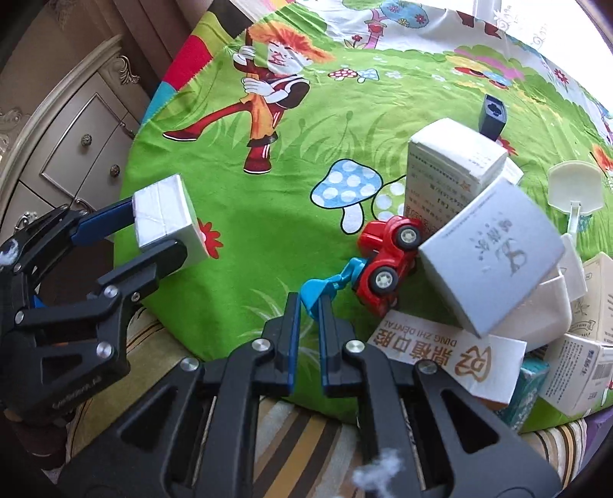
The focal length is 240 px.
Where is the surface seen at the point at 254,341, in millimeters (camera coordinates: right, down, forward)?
(-21, 39, 80)

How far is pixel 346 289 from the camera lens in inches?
5.60

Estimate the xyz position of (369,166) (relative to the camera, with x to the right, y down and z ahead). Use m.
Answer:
(0.046, -0.056, 0.176)

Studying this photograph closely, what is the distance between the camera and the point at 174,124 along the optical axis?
0.621ft

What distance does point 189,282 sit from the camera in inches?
5.92

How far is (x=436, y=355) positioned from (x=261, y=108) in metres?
0.264

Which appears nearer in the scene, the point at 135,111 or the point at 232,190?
the point at 232,190

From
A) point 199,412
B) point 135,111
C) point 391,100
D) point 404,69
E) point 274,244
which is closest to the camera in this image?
point 199,412

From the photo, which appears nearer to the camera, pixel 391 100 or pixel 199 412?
pixel 199 412

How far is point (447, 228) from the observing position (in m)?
0.064

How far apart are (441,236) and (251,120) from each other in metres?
0.219

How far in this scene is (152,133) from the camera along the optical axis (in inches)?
6.85

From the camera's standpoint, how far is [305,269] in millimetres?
152

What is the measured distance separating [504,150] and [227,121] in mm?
229

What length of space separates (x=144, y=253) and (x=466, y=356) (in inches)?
6.17

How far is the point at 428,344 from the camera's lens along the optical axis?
93mm

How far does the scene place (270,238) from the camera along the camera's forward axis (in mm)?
164

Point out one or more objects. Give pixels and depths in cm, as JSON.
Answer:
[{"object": "tall white carton", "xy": [448, 168], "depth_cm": 8.4}, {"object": "dark small holder", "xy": [492, 115], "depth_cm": 15.4}, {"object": "grey carton", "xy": [494, 253], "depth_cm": 5.3}, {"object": "red toy car", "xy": [387, 260], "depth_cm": 11.1}]
